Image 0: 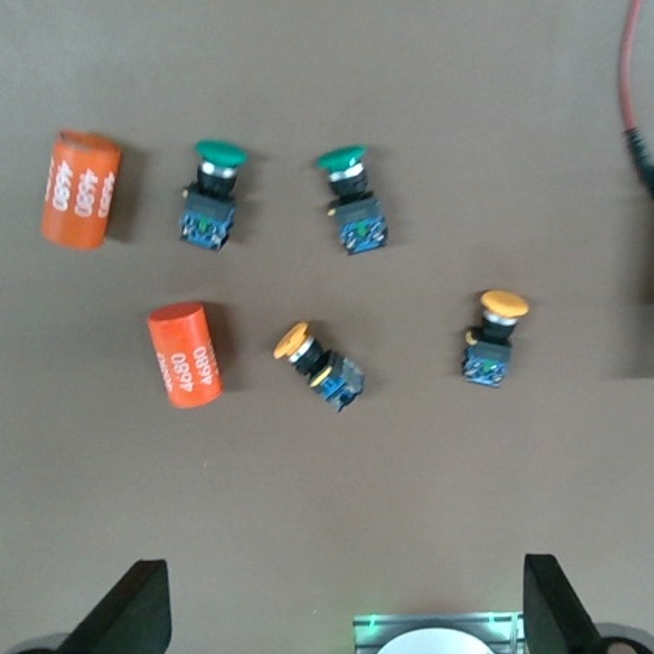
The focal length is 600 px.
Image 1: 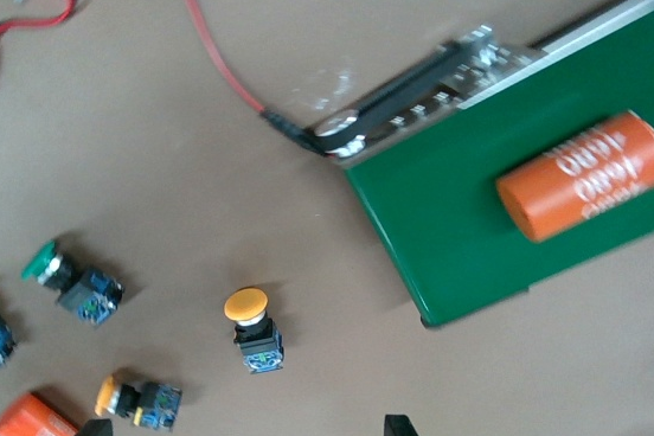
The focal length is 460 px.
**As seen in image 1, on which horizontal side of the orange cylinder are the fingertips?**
left

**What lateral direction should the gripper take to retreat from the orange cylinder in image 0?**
right

